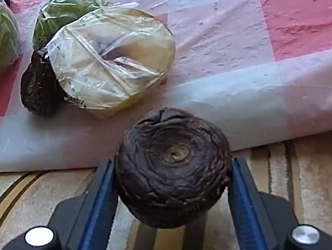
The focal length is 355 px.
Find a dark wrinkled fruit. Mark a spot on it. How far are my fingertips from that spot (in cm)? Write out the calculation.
Where the fingertips would meet: at (177, 180), depth ≈ 12.9 cm
Dark wrinkled fruit: at (173, 167), depth ≈ 11.2 cm
Ahead = object depth − fingertip depth = 11.2 − 12.9 = -1.7 cm
Right of the fingertips ≈ -0.1 cm
Down from the fingertips ≈ -0.9 cm
Straight-line distance = √(ahead² + right² + down²) = √((-1.7)² + (-0.1)² + (-0.9)²) = 1.9 cm
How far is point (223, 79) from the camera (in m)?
0.174
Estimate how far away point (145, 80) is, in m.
0.164
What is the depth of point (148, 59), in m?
0.170
